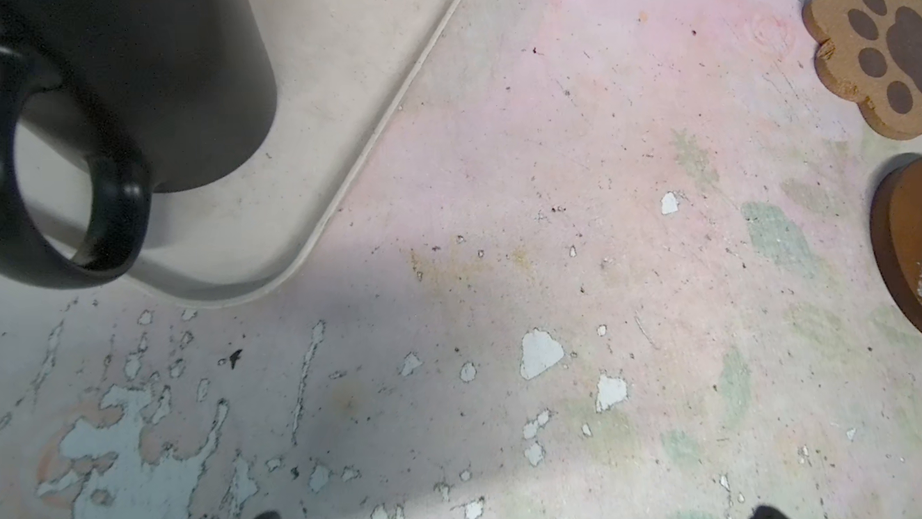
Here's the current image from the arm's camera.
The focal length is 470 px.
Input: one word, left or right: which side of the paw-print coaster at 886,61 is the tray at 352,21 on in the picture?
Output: Left.
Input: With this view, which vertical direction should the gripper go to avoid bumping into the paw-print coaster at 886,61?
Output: Down.
